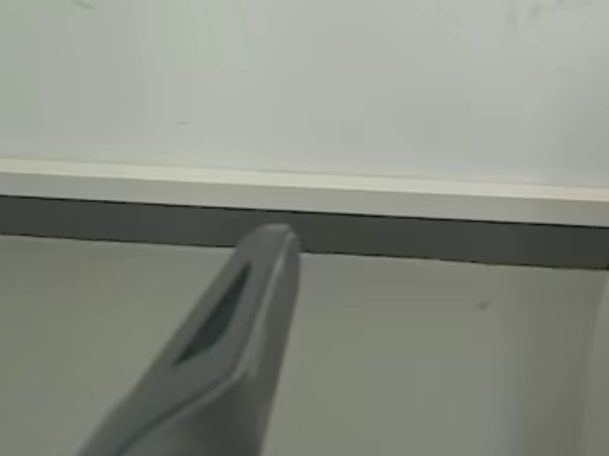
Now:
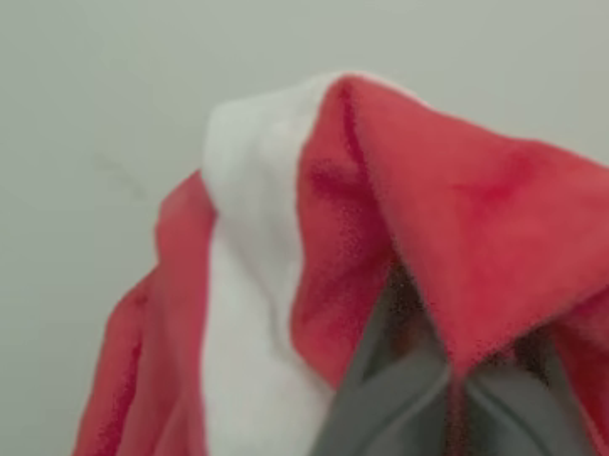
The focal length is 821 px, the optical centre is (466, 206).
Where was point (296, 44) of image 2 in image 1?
out of view
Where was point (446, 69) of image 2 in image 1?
out of view
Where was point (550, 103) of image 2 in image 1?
out of view
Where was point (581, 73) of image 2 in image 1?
out of view
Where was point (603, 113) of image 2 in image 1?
out of view
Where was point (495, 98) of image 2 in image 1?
out of view
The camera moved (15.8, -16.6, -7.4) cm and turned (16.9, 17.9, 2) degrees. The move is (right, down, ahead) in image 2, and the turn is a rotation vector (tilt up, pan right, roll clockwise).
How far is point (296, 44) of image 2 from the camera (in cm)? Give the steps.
Same point in image 1: out of view, so can't triangulate
Depth ≈ 50.4 cm
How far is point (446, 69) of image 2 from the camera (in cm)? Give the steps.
Same point in image 1: out of view, so can't triangulate
Depth ≈ 52.9 cm
